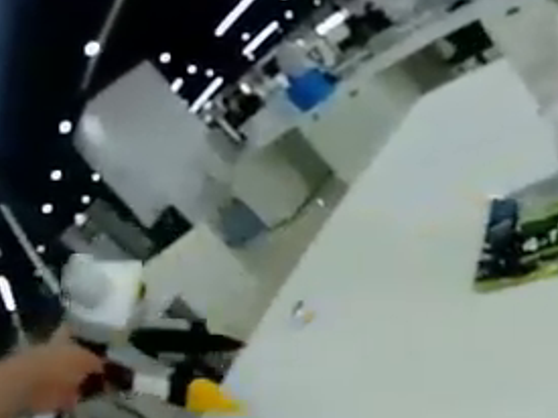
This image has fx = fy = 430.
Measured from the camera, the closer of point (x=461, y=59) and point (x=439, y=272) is point (x=439, y=272).
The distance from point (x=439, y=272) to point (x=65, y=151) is 5.44 meters.
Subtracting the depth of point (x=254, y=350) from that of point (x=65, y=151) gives 4.34 meters.
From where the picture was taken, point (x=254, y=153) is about 3.67 meters away.
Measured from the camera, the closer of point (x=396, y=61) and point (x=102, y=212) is point (x=396, y=61).
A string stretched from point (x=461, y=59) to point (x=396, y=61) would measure 0.71 meters.
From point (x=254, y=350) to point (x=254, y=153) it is 3.17 meters.
